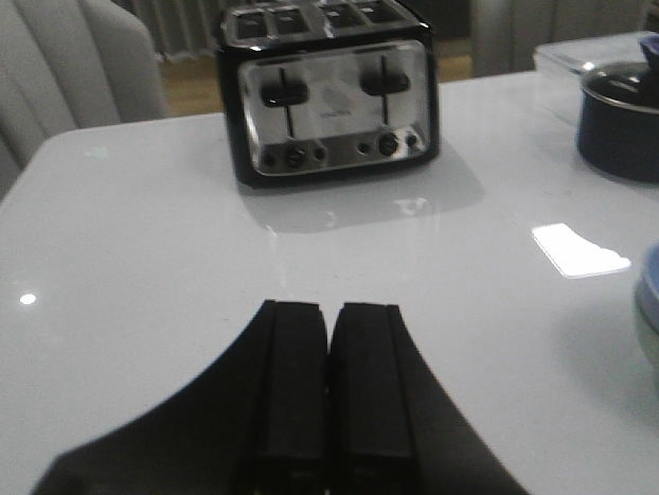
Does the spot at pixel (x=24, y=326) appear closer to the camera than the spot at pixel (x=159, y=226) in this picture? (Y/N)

Y

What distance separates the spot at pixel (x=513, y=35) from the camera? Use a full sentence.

The spot at pixel (x=513, y=35) sits 1.597 metres from the camera.

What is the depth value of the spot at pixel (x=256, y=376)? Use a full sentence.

The camera depth at the spot at pixel (x=256, y=376) is 0.088 metres.

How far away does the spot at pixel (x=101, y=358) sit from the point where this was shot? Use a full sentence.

Judging by eye, the spot at pixel (x=101, y=358) is 0.442 metres from the camera.

